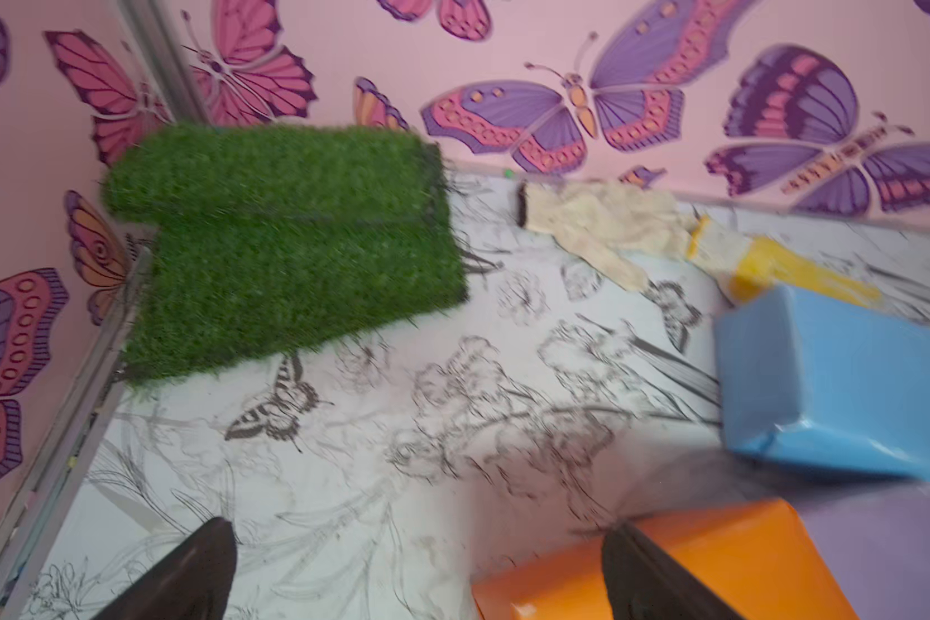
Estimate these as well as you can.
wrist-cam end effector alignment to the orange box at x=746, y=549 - 18 cm to the right and 10 cm down
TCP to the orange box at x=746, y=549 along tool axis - 7 cm
